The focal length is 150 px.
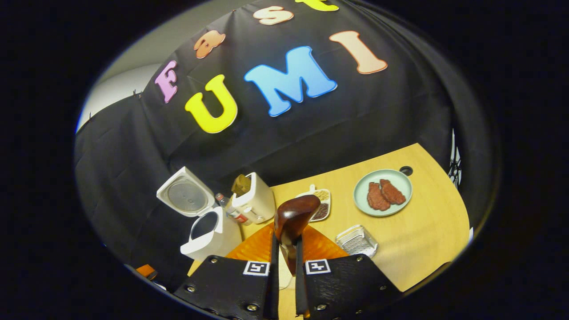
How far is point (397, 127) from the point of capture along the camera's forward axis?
0.495m

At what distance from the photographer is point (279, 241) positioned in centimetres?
9.8

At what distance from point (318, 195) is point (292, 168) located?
0.860ft

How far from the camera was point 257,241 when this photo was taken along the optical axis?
0.315 feet

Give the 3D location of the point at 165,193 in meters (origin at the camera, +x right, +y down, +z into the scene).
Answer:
(-0.526, 0.154, 0.445)

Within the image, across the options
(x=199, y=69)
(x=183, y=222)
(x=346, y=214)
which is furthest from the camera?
(x=183, y=222)

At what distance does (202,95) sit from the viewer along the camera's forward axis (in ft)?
1.949

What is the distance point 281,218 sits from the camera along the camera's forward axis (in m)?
0.086

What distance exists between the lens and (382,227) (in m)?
0.297

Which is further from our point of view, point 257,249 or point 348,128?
point 348,128

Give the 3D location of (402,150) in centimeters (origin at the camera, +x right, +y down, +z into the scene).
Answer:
(50.6, -6.2, 45.7)

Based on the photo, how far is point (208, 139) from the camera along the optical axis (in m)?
0.740

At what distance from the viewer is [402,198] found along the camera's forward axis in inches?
11.99

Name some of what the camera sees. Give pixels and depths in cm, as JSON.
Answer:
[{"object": "wooden spoon", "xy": [293, 215], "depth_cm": 8.4}]

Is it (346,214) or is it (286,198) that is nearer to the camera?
(346,214)

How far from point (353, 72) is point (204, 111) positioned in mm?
763

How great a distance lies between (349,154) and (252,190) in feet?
1.574

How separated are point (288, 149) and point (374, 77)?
1.875 feet
